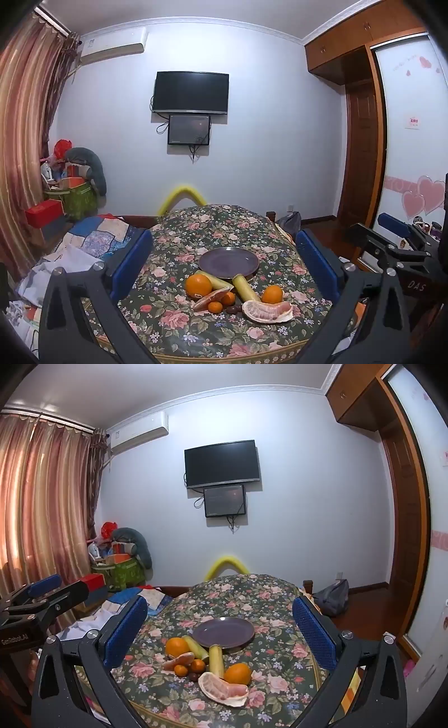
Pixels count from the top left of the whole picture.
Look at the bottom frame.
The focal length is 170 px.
The actual distance between the pomelo wedge seen at [179, 661] and the opened pomelo segment seen at [222, 689] is close to one hundred thirty-two millimetres.
In the comparison between the pomelo wedge seen at [179, 661] and point [335, 606], the closer to the camera is the pomelo wedge seen at [179, 661].
The distance between the lens and the dark purple plate seen at [223, 632] is five hundred twenty millimetres.
Measured from the camera, point [192, 464] sits behind the grey bag seen at [333, 597] by three hundred three millimetres.
The opened pomelo segment seen at [222, 689] appears at a camera distance of two hundred sixty-one millimetres.
Out of point [308, 460] and point [254, 661], closest to the camera is point [254, 661].
